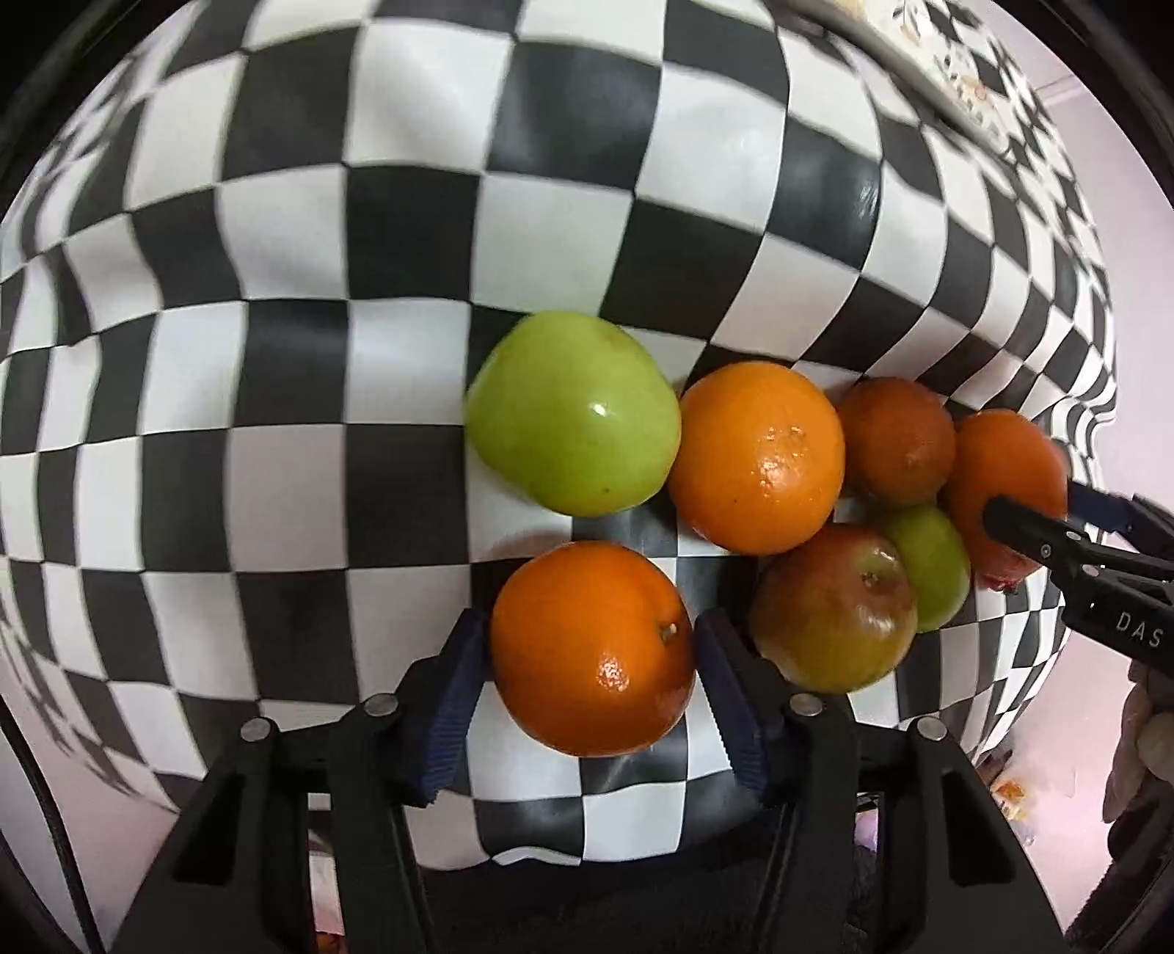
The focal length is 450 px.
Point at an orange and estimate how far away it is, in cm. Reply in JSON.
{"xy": [588, 627], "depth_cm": 9.7}
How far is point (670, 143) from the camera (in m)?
0.076
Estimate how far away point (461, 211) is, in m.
0.086
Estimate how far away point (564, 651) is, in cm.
9.6
